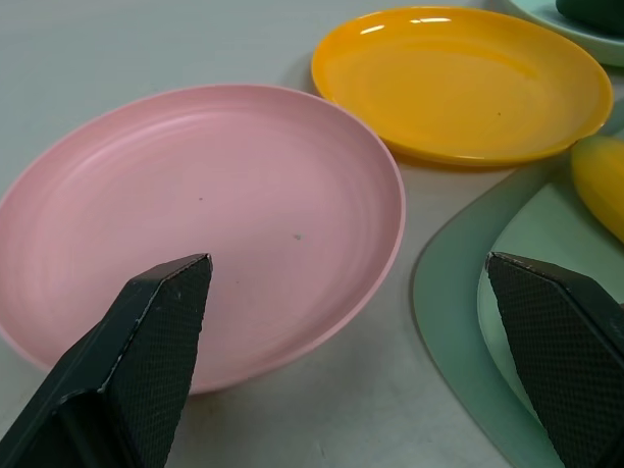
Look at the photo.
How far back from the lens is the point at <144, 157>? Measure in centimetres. 24.4 cm.
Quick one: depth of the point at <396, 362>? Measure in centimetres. 16.5 cm.
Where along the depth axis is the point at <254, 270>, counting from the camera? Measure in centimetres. 19.2 cm.
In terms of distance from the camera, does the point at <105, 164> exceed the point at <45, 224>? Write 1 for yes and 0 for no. 1
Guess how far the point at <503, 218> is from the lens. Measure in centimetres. 20.9 cm.
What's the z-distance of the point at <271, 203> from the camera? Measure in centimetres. 22.0 cm.
